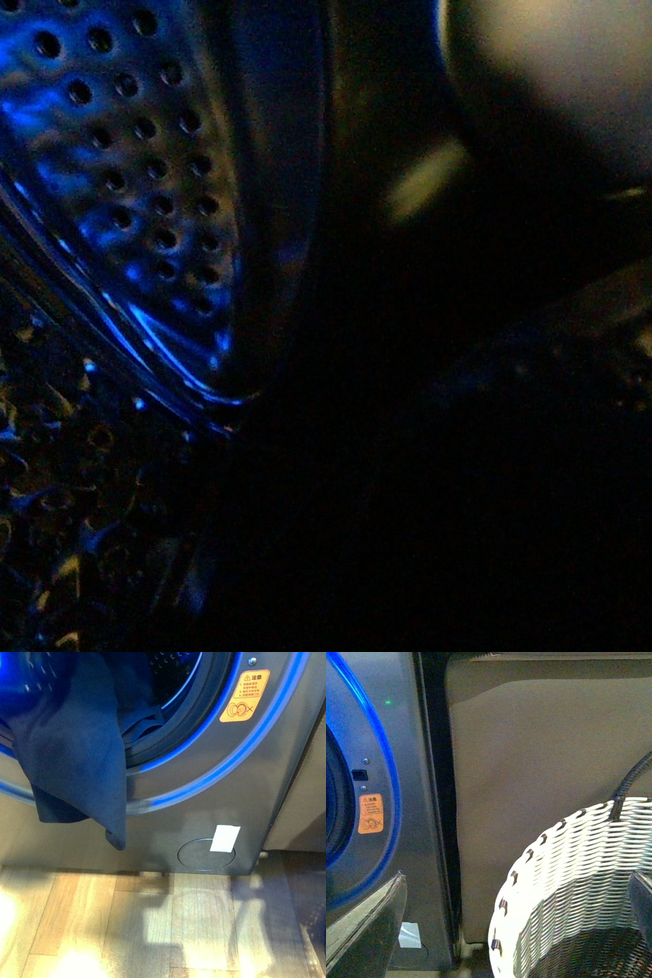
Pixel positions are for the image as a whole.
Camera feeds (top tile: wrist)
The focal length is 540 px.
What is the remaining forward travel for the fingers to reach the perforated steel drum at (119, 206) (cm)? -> About 14.8 centimetres
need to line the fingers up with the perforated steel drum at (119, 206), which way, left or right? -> Left
